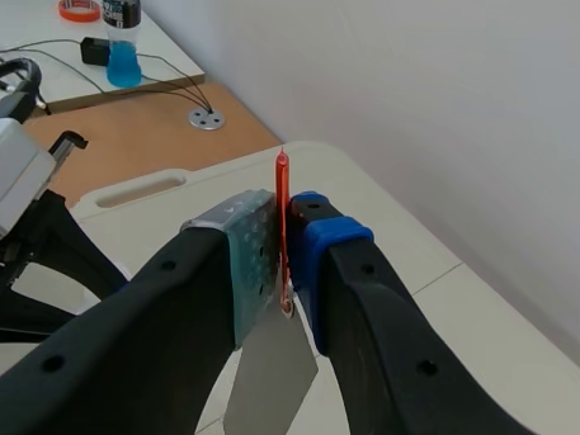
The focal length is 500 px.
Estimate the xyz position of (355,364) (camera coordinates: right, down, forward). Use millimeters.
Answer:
(11, 24, 82)

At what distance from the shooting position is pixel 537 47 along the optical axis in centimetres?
56.7

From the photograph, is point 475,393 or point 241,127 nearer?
point 475,393

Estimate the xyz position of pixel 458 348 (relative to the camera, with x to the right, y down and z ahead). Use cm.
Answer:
(17.5, 13.6, 50.7)

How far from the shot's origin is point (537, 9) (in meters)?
0.552

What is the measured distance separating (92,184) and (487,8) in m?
0.678

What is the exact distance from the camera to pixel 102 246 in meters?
0.516

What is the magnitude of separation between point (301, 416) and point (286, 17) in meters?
0.710

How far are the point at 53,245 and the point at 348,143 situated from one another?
663 mm

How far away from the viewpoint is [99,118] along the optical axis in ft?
3.256

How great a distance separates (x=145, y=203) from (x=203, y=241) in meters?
0.487

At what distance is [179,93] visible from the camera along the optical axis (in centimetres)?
109.7

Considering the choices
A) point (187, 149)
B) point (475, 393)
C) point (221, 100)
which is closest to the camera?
point (475, 393)

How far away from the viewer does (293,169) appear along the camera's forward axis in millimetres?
653

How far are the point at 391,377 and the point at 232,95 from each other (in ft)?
3.657

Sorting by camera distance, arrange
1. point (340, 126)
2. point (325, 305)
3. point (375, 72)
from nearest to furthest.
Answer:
point (325, 305) < point (375, 72) < point (340, 126)

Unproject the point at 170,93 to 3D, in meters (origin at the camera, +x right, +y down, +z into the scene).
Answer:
(-0.257, -0.270, 1.091)

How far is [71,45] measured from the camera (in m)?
1.122

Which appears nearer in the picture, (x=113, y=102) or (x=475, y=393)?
(x=475, y=393)

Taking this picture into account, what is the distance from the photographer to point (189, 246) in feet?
0.321

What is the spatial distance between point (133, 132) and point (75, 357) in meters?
0.972

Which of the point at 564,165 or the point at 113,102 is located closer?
the point at 564,165

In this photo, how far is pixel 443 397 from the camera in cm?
6.0
